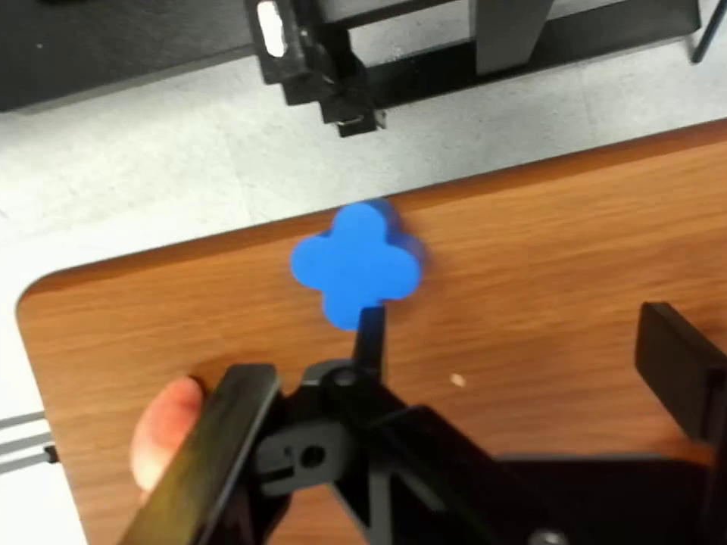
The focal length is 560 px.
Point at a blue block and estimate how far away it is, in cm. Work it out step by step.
Position in the image: (356, 262)
Opposite edges: (322, 293), (401, 231)
Apparent span = sqrt((401 - 322)^2 + (293 - 231)^2) = 100 px
Physical span: about 3.9 cm
Distance = focal length * physical span / apparent span = 560 * 3.9 / 100 = 21.8 cm
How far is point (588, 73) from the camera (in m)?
0.887
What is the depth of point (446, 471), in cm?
8.4
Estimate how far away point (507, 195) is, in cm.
21.8
